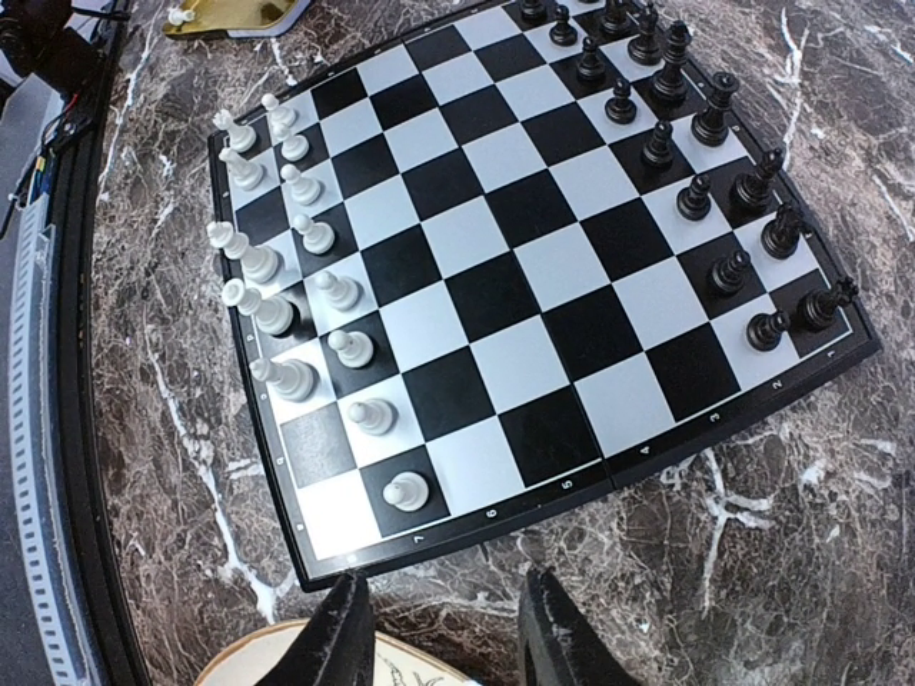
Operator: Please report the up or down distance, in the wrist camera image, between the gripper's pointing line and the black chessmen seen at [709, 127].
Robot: Approximately 3.8 inches up.
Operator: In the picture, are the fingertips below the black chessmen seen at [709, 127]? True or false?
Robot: True.
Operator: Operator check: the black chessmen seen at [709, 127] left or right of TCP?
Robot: Right, that's it.
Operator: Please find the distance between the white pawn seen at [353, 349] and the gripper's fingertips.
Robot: My estimate: 5.0 inches.
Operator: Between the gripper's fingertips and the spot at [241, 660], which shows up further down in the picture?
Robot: In the picture, the spot at [241, 660] appears further down.
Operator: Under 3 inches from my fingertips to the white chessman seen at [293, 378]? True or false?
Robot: False
